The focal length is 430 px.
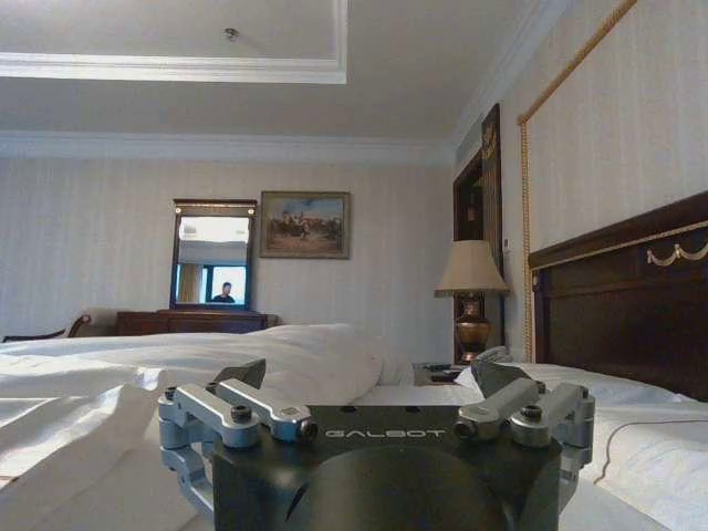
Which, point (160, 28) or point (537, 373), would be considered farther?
point (160, 28)

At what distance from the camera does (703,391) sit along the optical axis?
1.091m

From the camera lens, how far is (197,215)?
3807 mm

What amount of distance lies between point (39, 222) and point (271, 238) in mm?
2071

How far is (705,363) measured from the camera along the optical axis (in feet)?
3.558

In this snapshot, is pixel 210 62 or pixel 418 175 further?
pixel 418 175

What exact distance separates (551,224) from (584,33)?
79.6 cm

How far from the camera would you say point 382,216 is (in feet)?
12.658

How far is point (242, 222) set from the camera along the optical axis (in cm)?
380.5

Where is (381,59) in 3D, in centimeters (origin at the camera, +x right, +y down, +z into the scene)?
(20.5, -132.7, 272.6)

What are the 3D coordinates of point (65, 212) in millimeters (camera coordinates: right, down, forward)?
(-2517, -496, 3820)

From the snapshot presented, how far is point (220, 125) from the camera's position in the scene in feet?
11.981

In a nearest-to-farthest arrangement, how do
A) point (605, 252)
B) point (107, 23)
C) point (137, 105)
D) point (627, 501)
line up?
point (627, 501)
point (605, 252)
point (107, 23)
point (137, 105)

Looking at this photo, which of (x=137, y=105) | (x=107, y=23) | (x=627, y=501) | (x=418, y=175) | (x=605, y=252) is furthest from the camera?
(x=418, y=175)

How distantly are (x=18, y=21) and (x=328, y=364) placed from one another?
2911 mm

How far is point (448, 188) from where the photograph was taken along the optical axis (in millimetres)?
3896

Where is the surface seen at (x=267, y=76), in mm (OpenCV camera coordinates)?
(-557, -1312, 2946)

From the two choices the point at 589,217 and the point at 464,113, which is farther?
the point at 464,113

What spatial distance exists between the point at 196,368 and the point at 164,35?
262.7cm

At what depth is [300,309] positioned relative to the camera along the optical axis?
375.1 cm

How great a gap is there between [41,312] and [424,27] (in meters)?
3.772

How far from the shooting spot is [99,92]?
10.301 feet

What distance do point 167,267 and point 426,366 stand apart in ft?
8.296
